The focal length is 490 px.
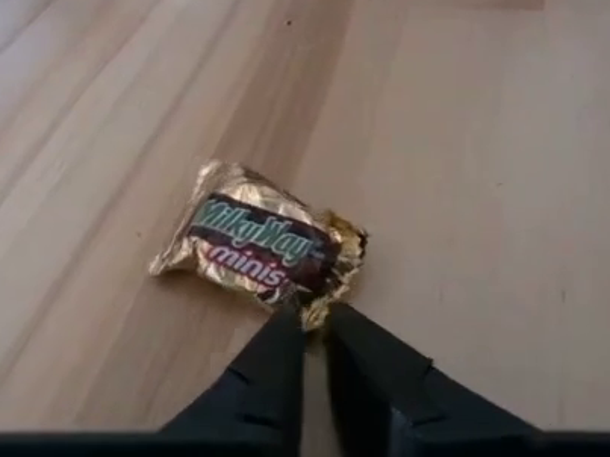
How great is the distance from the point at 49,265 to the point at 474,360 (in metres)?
0.11

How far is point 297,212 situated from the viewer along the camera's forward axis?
0.380 feet

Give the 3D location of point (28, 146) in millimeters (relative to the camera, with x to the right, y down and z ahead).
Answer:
(-93, -28, 158)

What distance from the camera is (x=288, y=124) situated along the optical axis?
152mm

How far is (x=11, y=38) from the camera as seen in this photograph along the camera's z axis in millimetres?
202

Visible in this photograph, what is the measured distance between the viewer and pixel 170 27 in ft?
0.64

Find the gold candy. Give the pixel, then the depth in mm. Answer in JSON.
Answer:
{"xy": [262, 248], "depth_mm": 111}

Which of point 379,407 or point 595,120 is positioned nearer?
point 379,407

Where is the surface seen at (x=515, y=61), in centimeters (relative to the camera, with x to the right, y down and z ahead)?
(6.5, -5.2, 16.0)

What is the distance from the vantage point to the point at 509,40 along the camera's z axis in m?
0.17

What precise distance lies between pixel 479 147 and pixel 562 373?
0.210 ft

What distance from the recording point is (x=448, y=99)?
153 millimetres

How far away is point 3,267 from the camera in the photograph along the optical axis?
128mm

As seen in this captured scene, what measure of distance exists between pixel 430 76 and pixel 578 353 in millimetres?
94

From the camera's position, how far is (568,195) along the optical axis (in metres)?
0.13

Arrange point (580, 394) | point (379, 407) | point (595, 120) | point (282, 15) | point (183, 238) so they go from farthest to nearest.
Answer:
point (282, 15), point (595, 120), point (183, 238), point (580, 394), point (379, 407)

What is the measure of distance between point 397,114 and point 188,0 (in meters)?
0.11

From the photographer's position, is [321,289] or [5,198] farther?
[5,198]
